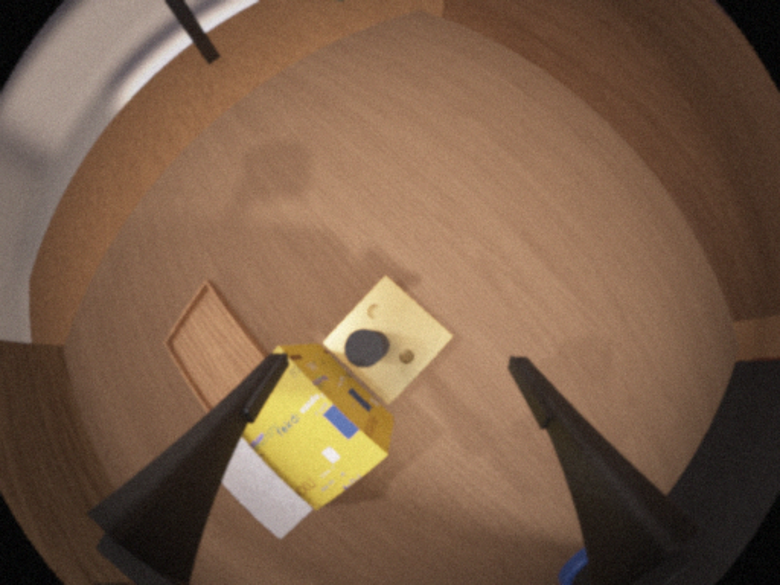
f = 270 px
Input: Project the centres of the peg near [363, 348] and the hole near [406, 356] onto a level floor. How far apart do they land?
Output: 2.6 cm
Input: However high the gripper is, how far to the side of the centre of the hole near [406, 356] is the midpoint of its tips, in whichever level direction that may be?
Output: 0.5 cm
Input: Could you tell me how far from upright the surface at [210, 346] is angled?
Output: 90°
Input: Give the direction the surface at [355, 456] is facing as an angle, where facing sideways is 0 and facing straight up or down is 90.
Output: 90°
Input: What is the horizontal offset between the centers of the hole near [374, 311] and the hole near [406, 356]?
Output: 4.2 cm
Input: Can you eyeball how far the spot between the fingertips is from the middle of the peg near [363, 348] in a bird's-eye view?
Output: 2.2 cm
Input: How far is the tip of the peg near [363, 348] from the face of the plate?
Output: 5.3 cm
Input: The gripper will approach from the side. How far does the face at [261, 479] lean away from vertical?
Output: 52°
